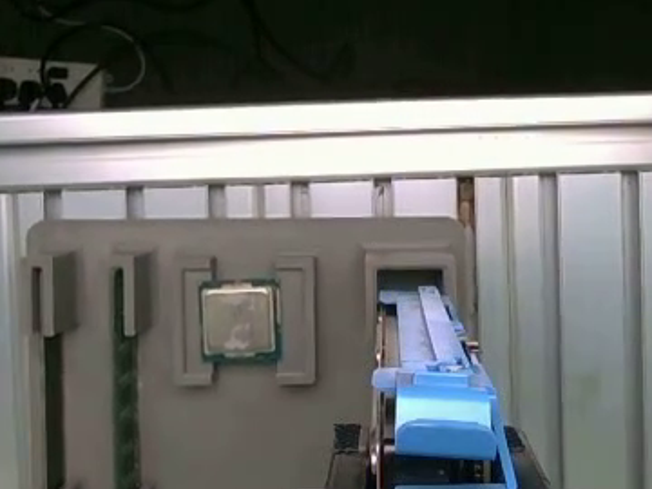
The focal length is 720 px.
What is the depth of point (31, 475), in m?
0.327
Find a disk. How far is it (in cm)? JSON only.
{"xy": [424, 341], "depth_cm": 18.9}
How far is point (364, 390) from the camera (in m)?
0.337
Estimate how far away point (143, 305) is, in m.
0.323
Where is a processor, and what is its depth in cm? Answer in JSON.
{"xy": [241, 319], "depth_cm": 32.5}
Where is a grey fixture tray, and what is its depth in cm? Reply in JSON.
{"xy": [337, 252], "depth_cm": 33.7}
